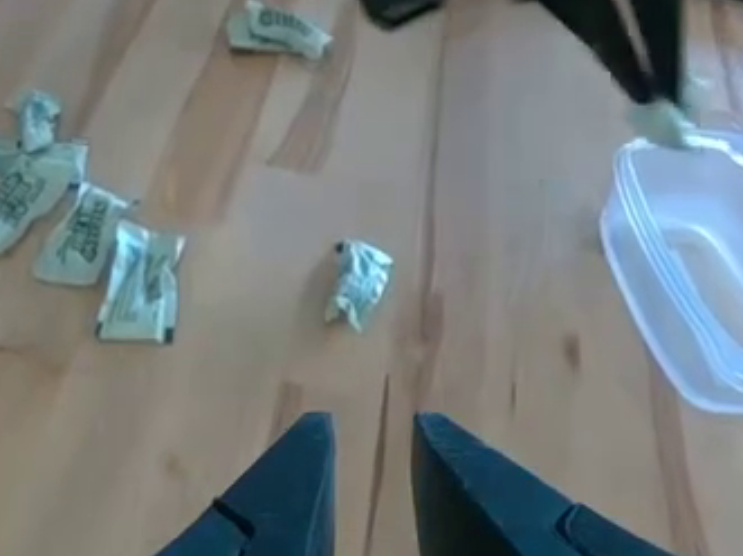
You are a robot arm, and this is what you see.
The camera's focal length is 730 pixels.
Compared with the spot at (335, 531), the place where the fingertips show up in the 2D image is higher.
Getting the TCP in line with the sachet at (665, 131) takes 12 centimeters to the right and 3 centimeters up.
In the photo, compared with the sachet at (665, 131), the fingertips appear lower.
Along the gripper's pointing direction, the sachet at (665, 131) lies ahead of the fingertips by 19 centimeters.
